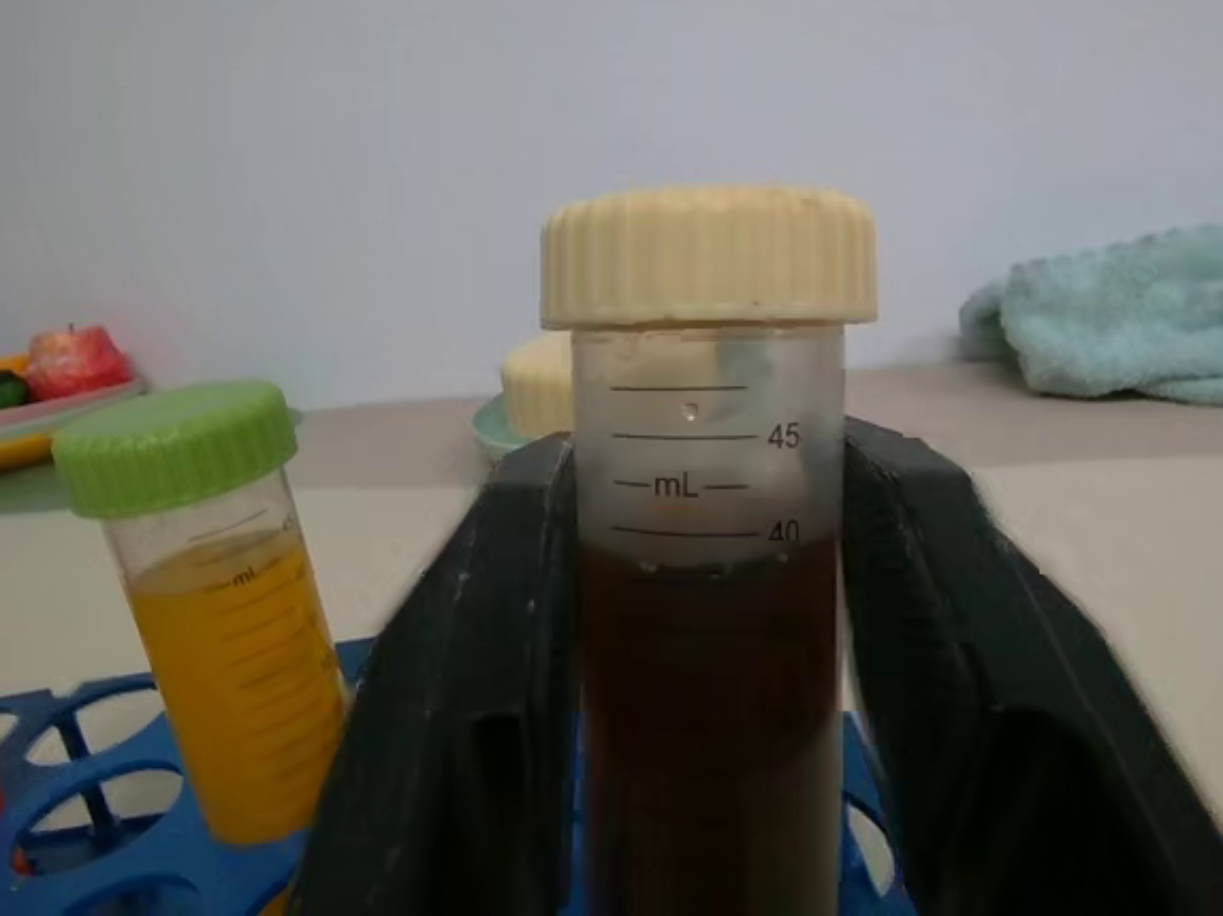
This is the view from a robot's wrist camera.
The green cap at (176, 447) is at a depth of 12.4 cm.
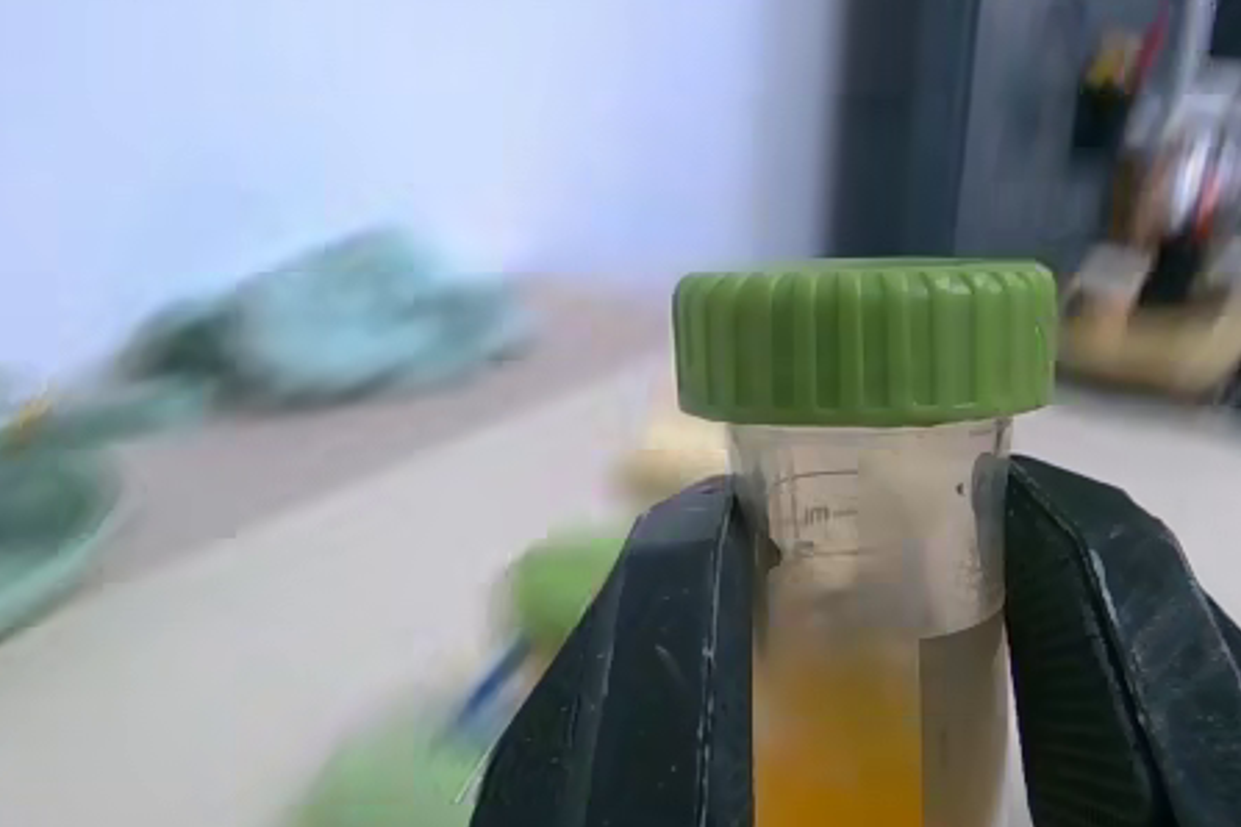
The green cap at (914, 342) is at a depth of 8.2 cm.
